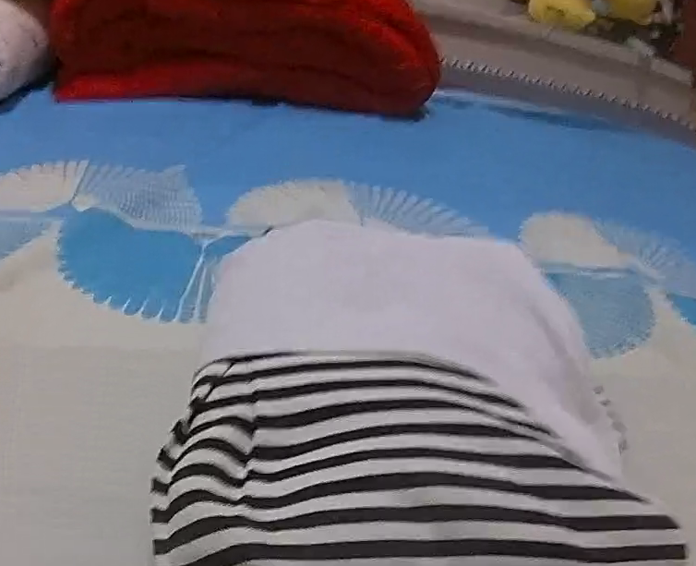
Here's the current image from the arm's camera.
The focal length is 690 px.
Comparing the surface at column 659, row 162 with the surface at column 558, row 513, the object at greater depth is the surface at column 659, row 162.
Of the surface at column 575, row 415 and the surface at column 330, row 419, the lower depth value goes to the surface at column 330, row 419.
Out of the surface at column 147, row 303 and the surface at column 628, row 319, closest to the camera is the surface at column 147, row 303.
By my estimate, the surface at column 153, row 184 is 70 centimeters from the camera.
As the crow flies, the surface at column 659, row 162 to the surface at column 575, row 415 is 93 centimeters.
Taking depth into account, the surface at column 628, row 319 and the surface at column 147, row 303 are 43 centimeters apart.
